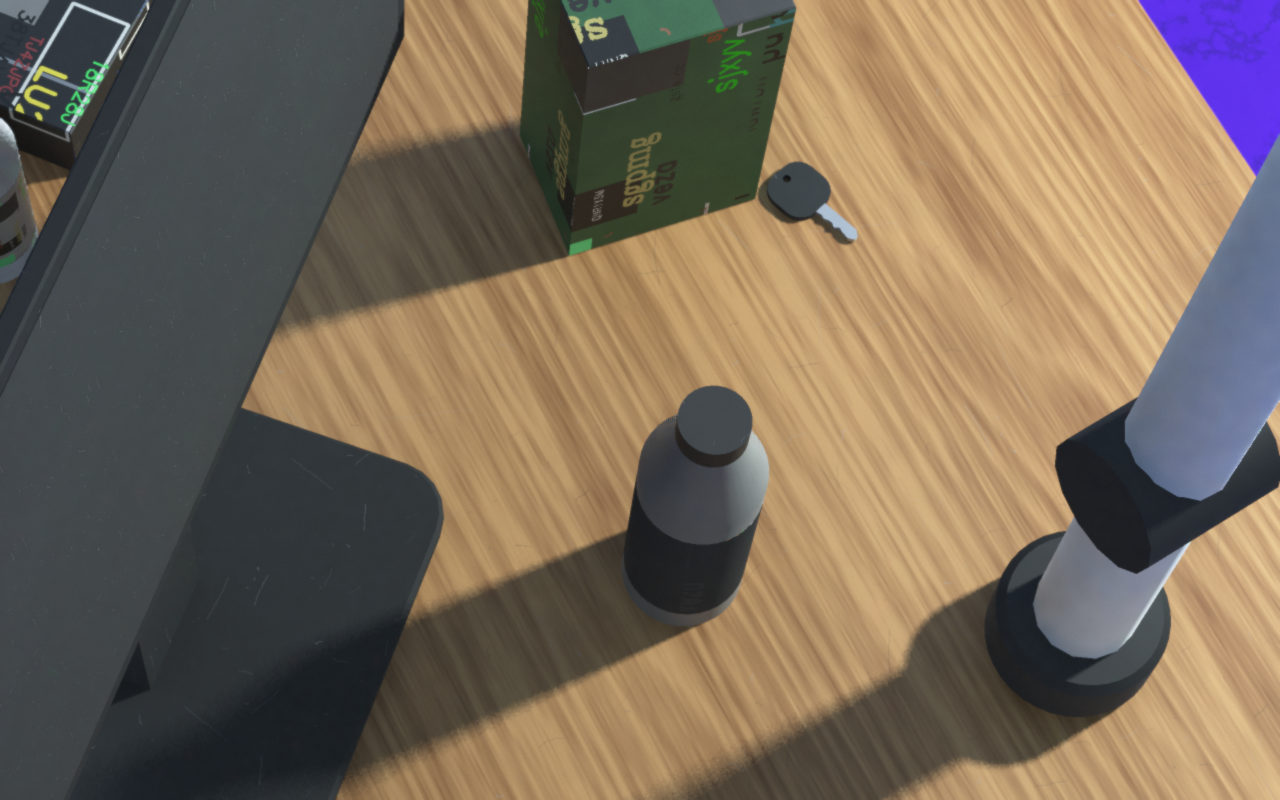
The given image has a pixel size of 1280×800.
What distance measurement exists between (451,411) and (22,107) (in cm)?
24.0

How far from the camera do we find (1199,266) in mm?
1403

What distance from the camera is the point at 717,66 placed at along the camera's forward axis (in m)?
1.27

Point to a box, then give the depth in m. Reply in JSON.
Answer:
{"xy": [648, 109], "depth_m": 1.281}

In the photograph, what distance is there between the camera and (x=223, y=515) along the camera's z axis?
4.286 feet

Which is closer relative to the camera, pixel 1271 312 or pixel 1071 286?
pixel 1271 312

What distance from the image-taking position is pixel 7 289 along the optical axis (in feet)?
4.45

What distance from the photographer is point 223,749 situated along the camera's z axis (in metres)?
1.26

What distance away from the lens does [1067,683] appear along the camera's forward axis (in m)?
1.27

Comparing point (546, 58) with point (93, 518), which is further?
point (546, 58)

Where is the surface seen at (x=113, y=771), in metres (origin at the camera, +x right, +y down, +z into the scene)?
(-0.222, 0.157, 1.255)

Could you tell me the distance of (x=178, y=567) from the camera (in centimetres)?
124.4

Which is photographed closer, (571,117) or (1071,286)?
(571,117)

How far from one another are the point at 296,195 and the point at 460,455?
0.20 metres

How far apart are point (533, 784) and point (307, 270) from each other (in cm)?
26.7

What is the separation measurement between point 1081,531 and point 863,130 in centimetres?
29.8

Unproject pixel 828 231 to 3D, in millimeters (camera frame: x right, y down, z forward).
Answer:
(89, -79, 1398)

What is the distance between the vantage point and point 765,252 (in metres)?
1.39
